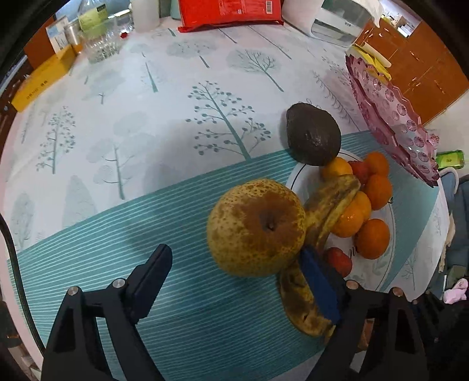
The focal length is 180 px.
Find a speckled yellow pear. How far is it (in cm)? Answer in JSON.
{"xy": [256, 225], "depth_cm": 9.7}
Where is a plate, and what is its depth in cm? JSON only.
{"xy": [370, 273], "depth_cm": 16.3}
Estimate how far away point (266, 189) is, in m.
0.109
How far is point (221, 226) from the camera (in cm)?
10.2
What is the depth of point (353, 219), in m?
0.139
